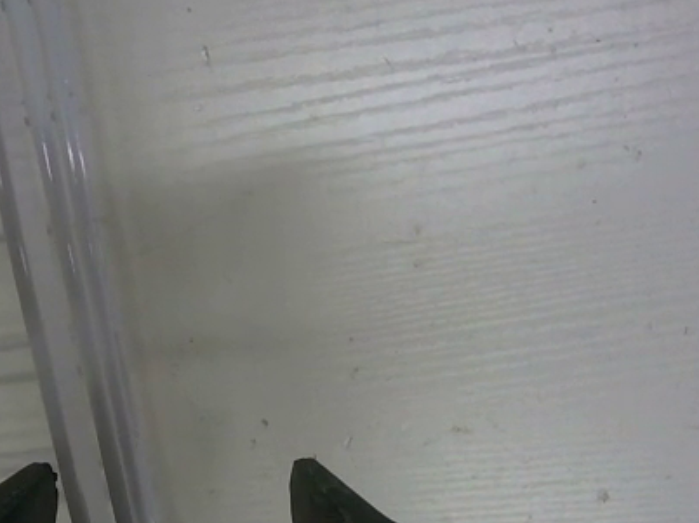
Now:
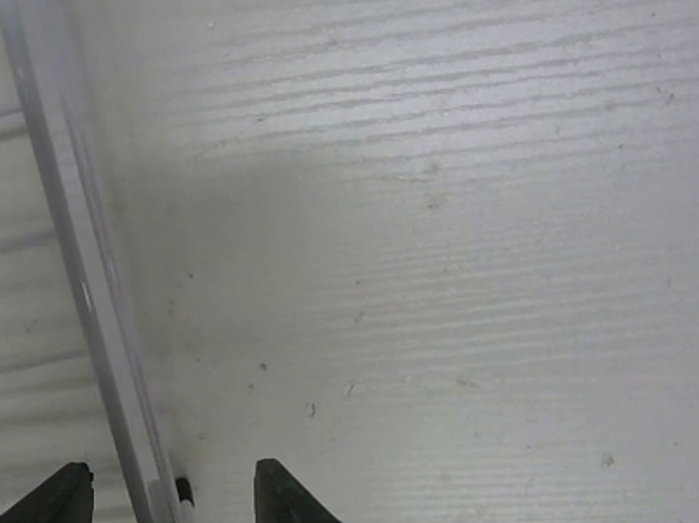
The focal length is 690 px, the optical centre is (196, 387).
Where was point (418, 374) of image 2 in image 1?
[414, 422]
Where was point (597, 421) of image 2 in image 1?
[590, 459]
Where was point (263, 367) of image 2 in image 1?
[264, 421]
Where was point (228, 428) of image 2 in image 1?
[233, 480]
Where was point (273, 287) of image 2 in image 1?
[270, 345]
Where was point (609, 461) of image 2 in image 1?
[605, 497]
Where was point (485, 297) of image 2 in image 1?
[475, 347]
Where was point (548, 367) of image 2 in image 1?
[540, 410]
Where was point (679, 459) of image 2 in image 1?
[673, 492]
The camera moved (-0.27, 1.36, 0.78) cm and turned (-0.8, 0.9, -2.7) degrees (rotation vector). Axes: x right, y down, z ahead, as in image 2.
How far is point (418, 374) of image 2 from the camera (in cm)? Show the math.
In image 1: (414, 422)
Lens distortion: small
With the camera's turn undone = (414, 422) rotated by (0.8, -0.9, 2.7) degrees = (400, 422)
Shift in y = 422 − 374 = 48 px
Pixels from centre = 422 − 387 = 35 px
Depth = (focal length × move down − pixels from centre × move ahead) ÷ shift = (690 × 1.36 − 35 × 0.78) ÷ 48 = (938.4 − 27.3) ÷ 48 = 911.1 ÷ 48 = 19.0 cm
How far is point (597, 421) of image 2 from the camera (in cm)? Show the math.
In image 1: (590, 459)
Lens distortion: small
With the camera's turn undone = (590, 459) rotated by (0.8, -0.9, 2.7) degrees = (572, 467)
Shift in y = 467 − 421 = 46 px
Pixels from centre = 467 − 387 = 80 px
Depth = (focal length × move down − pixels from centre × move ahead) ÷ shift = (690 × 1.36 − 80 × 0.78) ÷ 46 = (938.4 − 62.4) ÷ 46 = 876 ÷ 46 = 19.0 cm
